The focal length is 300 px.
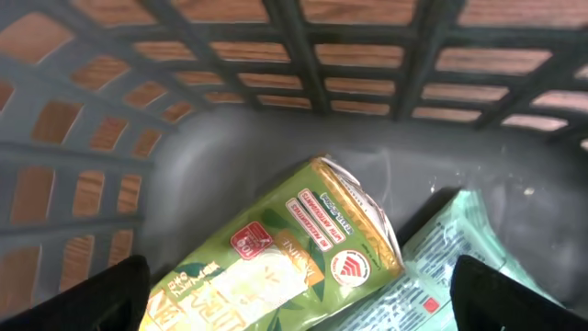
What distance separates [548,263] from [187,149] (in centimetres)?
19.9

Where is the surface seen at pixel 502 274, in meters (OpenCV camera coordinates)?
(0.052, 0.027, 0.075)

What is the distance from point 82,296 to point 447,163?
164 millimetres

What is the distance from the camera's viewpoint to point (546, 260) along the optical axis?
0.14m

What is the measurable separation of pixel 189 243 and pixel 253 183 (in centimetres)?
5.4

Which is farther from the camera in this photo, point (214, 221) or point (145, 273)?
point (214, 221)

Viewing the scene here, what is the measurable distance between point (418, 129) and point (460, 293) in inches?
3.54

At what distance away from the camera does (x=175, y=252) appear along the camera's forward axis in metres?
0.18

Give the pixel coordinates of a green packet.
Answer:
[286, 248]

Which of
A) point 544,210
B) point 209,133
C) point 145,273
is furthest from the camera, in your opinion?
point 209,133

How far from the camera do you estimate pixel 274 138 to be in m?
0.18

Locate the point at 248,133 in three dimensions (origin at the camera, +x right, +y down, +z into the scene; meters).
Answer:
(-0.028, -0.020, 0.178)

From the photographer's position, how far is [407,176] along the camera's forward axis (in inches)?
6.54

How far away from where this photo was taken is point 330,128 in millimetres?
169

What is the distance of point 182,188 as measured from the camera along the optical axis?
0.602ft

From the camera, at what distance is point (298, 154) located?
179mm

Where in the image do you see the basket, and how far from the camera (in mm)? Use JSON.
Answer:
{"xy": [220, 138], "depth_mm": 180}

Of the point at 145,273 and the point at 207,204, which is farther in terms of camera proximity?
the point at 207,204

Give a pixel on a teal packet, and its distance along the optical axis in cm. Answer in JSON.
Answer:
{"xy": [441, 267], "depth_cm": 14.1}

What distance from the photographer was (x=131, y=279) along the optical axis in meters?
0.09
